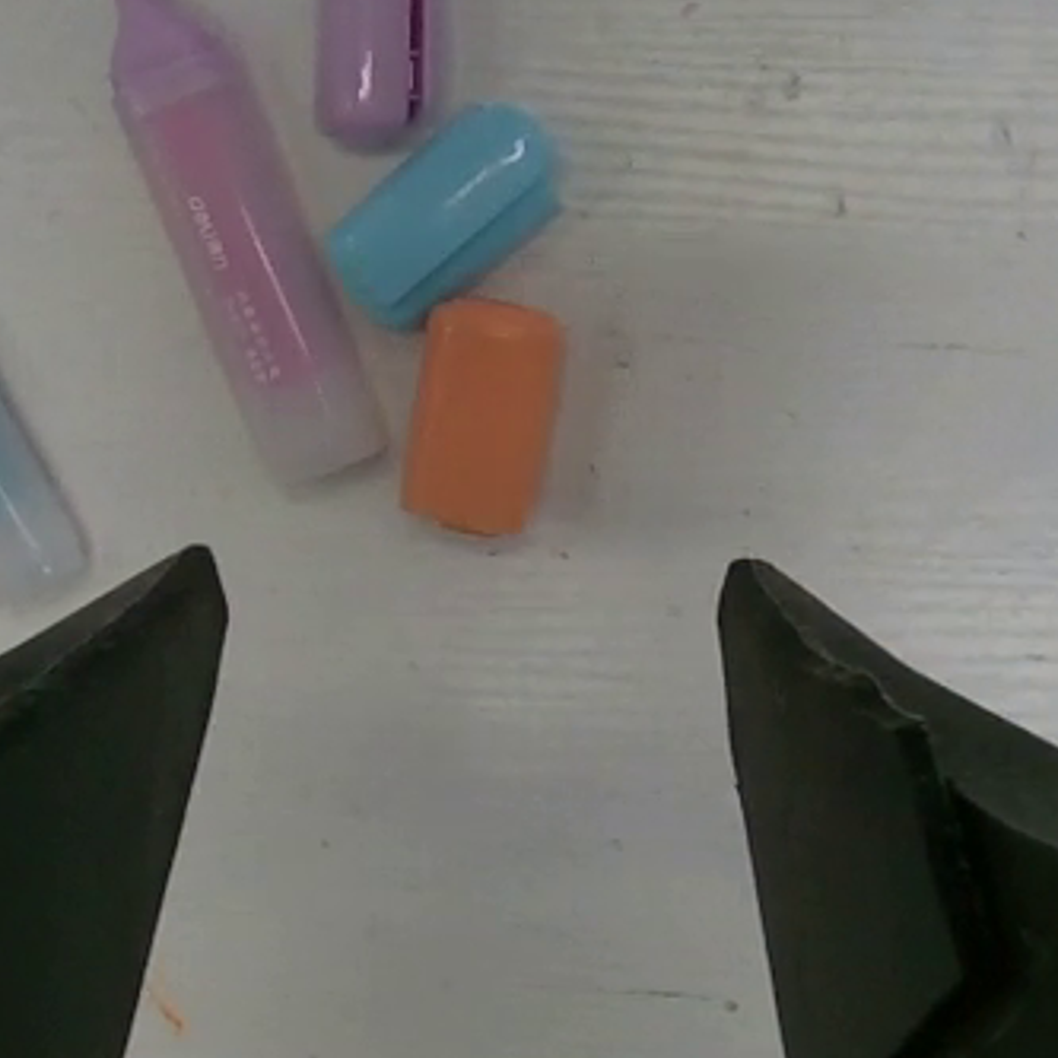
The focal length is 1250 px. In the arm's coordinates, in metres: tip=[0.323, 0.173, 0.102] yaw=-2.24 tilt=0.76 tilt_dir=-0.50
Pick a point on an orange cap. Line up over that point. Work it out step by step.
Orange cap: at (497, 354)
Going straight down, the gripper lands at: (562, 474)
Gap right in the image: about -0.009 m
Gap up in the image: about 0.023 m
Image right, in the arm's axes = (cos(yaw), sin(yaw)) = (cos(-2.24), sin(-2.24)) = (-0.620, -0.784)
Image up, in the arm's axes = (-sin(yaw), cos(yaw)) = (0.784, -0.620)
Move = gap right * image right + gap up * image up = -0.009 * (-0.620, -0.784) + 0.023 * (0.784, -0.620) = (0.024, -0.007) m
New position = tip + move = (0.323, 0.173) + (0.024, -0.007) = (0.347, 0.166) m
Length of the move = sqrt(0.024^2 + (-0.007)^2) = 0.025 m
Lined up before moving (within 0.02 m)? 0.025 >= 0.02, so no
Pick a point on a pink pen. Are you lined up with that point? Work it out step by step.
Pink pen: at (192, 115)
Going straight down, the gripper lands at: (562, 474)
Gap right in the image: about -0.065 m
Gap up in the image: about 0.065 m
Image right, in the arm's axes = (cos(yaw), sin(yaw)) = (cos(-2.24), sin(-2.24)) = (-0.620, -0.784)
Image up, in the arm's axes = (-sin(yaw), cos(yaw)) = (0.784, -0.620)
Move = gap right * image right + gap up * image up = -0.065 * (-0.620, -0.784) + 0.065 * (0.784, -0.620) = (0.091, 0.011) m
New position = tip + move = (0.323, 0.173) + (0.091, 0.011) = (0.414, 0.184) m
Length of the move = sqrt(0.091^2 + 0.011^2) = 0.092 m
Lined up (within 0.02 m)? 0.092 >= 0.02, so no
